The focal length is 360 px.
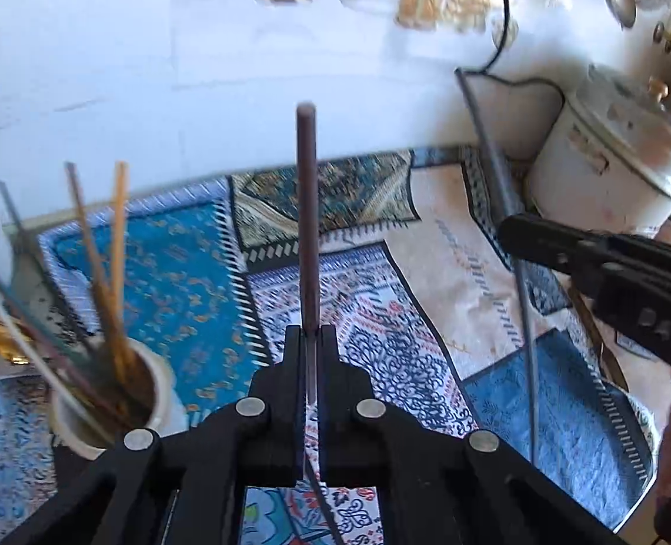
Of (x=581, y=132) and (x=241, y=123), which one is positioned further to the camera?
(x=581, y=132)

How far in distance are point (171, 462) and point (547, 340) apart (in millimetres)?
449

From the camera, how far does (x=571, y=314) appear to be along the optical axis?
424 mm

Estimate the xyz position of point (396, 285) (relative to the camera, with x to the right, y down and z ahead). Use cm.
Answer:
(7.0, 1.5, 41.4)

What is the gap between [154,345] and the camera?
1.037 ft

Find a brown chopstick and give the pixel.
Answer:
(307, 220)

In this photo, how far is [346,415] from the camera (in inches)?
3.16

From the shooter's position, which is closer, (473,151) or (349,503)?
(349,503)

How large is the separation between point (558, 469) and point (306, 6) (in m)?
0.540

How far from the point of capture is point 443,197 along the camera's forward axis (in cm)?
51.1

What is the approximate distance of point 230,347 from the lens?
33.4 centimetres

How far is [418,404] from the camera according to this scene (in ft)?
1.089

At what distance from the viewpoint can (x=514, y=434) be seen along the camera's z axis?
32.5 centimetres

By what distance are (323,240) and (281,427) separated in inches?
14.26

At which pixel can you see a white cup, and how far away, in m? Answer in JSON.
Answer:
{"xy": [163, 397], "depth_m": 0.205}

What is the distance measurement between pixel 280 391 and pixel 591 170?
1.645ft

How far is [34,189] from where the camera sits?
0.288 m

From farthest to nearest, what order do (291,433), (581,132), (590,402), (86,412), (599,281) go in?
(581,132) > (590,402) > (86,412) > (599,281) > (291,433)

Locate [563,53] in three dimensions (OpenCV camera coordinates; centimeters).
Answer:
(36.1, -32.5, 39.7)
